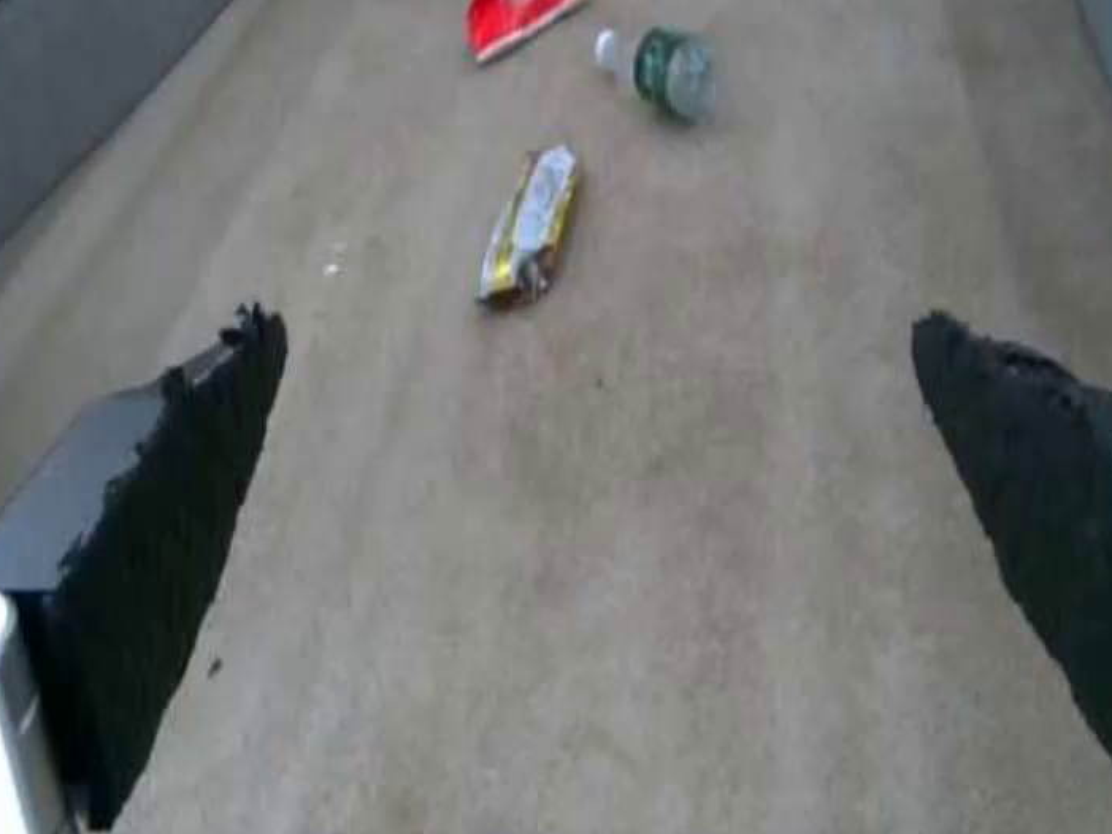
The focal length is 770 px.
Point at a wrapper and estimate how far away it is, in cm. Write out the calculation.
Pixel: (532, 224)
Edges: (507, 300), (558, 146)
Size in the image = sqrt((558 - 507)^2 + (300 - 146)^2) = 162 px
True size ≈ 15.8 cm
Depth = focal length * true size / size in the image = 770 * 15.8 / 162 = 75.1 cm
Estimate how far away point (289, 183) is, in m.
0.928
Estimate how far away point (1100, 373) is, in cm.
50.6
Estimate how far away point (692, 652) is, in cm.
47.2
